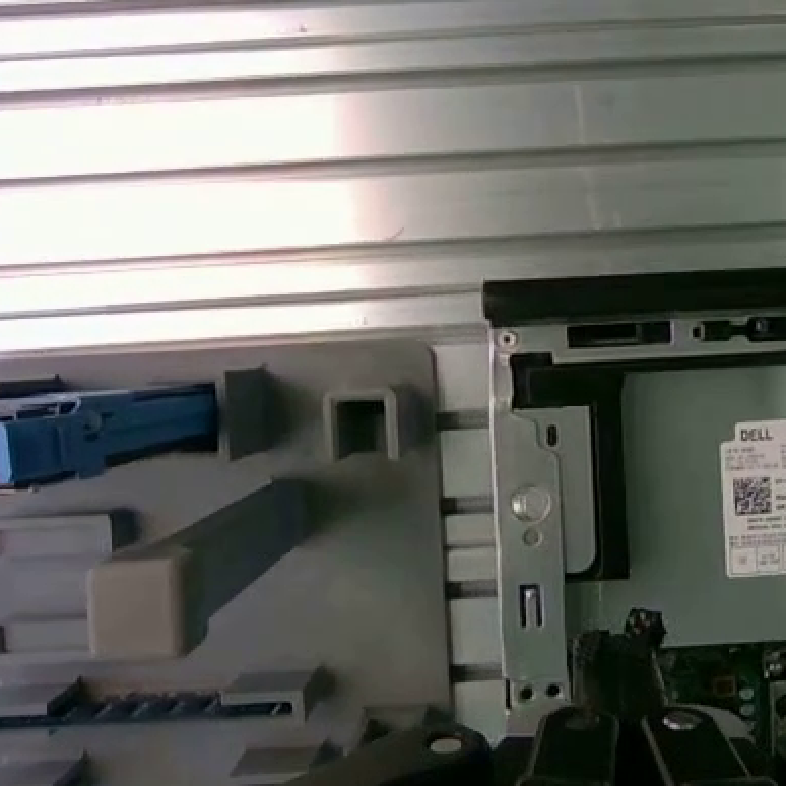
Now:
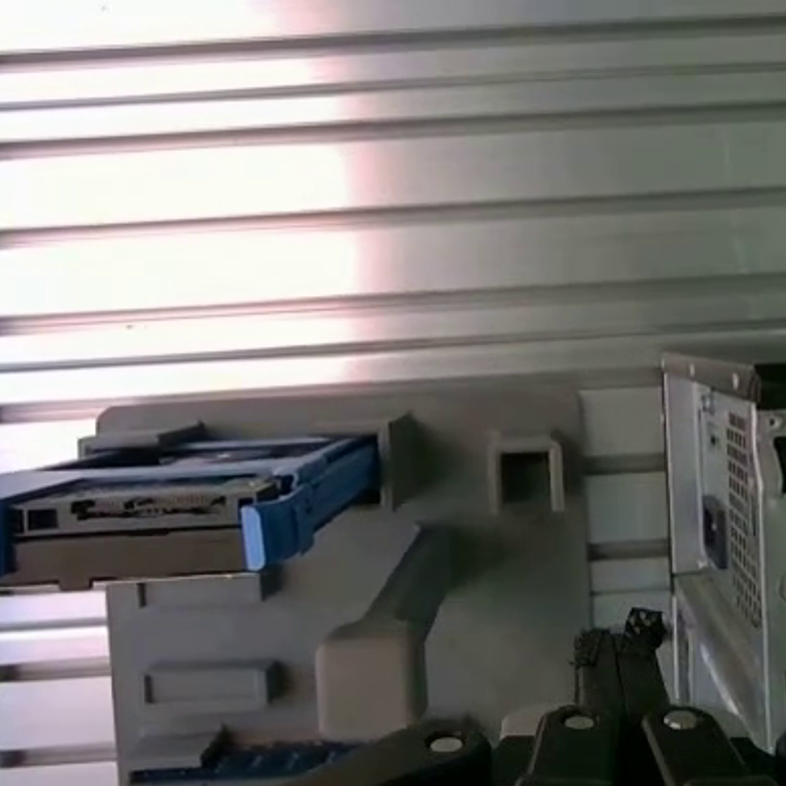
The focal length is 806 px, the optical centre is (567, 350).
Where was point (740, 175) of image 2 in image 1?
[593, 132]
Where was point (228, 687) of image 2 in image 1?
[73, 637]
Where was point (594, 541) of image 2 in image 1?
[448, 495]
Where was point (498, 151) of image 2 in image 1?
[352, 108]
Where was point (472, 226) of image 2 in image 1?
[326, 183]
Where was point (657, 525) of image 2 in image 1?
hidden
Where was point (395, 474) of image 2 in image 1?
[233, 423]
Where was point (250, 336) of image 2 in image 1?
[108, 291]
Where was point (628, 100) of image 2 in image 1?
[481, 58]
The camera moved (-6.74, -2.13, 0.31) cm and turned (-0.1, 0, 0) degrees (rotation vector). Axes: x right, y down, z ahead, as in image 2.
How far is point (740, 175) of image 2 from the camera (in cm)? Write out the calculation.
Match in image 1: (593, 132)
Lens distortion: small
With the camera's turn undone = (593, 132) rotated by (0.1, 0, 0) degrees = (593, 130)
Shift in x = 593 − 740 = -147 px
Pixels from centre = 593 − 567 = 26 px
Depth = (focal length × move right − pixels from centre × move ahead) / shift = (806 × (-6.74) − 26 × 0.31) / (-147) = (-5432.44 − 8.06) / (-147) = -5440.5 / (-147) = 37.0 cm
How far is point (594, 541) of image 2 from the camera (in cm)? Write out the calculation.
Match in image 1: (448, 495)
Lens distortion: small
With the camera's turn undone = (448, 495) rotated by (0.1, 0, 0) degrees = (448, 494)
Shift in x = 448 − 594 = -146 px
Pixels from centre = 448 − 567 = -119 px
Depth = (focal length × move right − pixels from centre × move ahead) / shift = (806 × (-6.74) − (-119) × 0.31) / (-146) = (-5432.44 − (-36.89)) / (-146) = -5395.55 / (-146) = 37.0 cm
